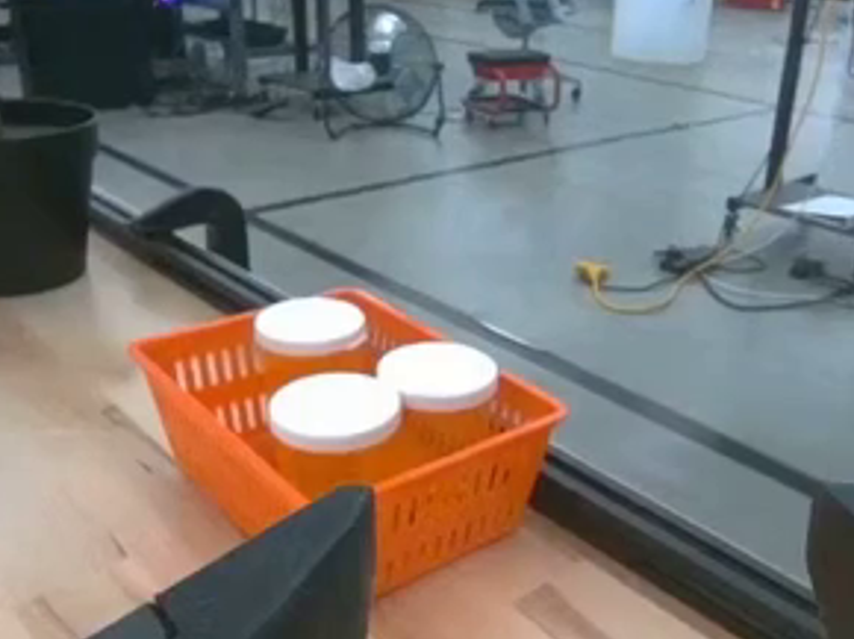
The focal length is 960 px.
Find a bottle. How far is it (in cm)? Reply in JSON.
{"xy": [334, 410], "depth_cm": 33.0}
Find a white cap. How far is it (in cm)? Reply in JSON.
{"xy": [446, 378], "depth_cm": 35.6}
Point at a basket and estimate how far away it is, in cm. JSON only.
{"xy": [452, 507], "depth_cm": 34.2}
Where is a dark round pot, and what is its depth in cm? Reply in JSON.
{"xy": [1, 189], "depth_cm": 54.2}
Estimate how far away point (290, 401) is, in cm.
33.4
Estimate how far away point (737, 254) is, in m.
3.21
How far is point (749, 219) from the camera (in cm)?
347.2
